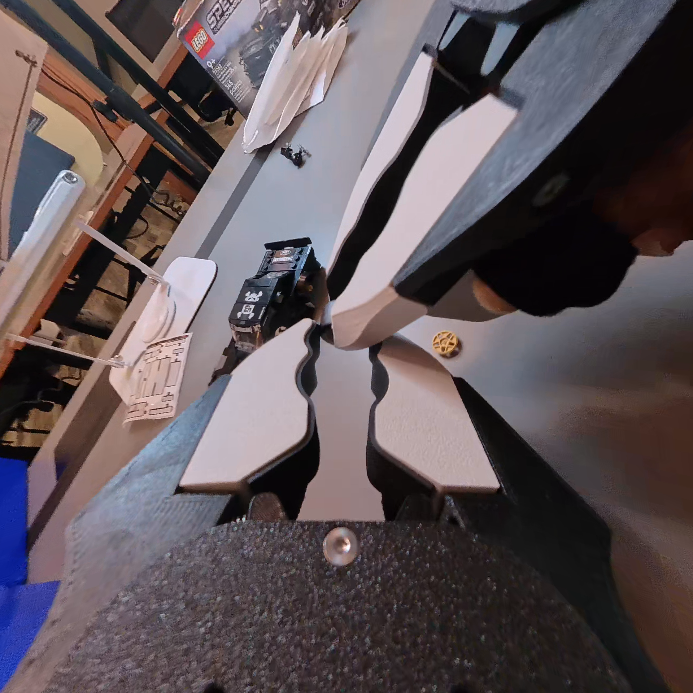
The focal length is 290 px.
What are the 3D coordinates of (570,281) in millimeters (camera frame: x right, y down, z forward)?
(51, -15, 66)

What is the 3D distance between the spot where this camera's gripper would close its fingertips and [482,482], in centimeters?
9.4

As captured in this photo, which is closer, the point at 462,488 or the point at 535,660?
the point at 535,660

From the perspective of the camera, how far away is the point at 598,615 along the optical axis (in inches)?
1.79

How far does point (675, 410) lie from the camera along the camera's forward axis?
0.121 m

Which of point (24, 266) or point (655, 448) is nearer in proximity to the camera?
point (655, 448)

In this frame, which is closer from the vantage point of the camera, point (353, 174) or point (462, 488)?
point (462, 488)

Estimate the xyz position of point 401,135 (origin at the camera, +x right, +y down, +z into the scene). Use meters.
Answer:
(0.017, -0.066, 0.091)

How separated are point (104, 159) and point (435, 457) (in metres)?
2.449

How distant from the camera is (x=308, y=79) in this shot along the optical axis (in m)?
0.414

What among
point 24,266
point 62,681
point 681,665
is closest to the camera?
point 62,681

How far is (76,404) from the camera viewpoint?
510 millimetres

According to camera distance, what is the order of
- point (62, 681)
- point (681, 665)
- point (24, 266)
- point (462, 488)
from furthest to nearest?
point (24, 266)
point (681, 665)
point (462, 488)
point (62, 681)

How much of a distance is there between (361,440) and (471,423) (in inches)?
4.92

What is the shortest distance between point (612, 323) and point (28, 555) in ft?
2.273

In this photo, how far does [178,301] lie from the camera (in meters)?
0.422

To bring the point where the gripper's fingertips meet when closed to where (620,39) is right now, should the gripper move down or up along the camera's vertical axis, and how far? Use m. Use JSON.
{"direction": "up", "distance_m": 0.031}

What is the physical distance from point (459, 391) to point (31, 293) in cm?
41.1

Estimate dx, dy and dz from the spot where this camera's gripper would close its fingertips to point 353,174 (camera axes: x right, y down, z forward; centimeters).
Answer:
(0.8, -17.1, 16.2)

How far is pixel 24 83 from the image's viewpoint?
0.693 ft

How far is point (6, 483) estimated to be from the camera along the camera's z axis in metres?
0.476

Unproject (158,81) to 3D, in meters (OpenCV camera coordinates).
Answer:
(-0.800, -1.132, 1.240)

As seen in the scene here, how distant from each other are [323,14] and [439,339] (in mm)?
594

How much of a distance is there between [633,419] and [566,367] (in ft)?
0.107

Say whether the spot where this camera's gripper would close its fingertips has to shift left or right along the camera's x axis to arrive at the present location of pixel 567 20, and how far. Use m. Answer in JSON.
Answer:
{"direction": "right", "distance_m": 0.036}

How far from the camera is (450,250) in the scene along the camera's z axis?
0.061 m

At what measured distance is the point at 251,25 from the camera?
438 mm
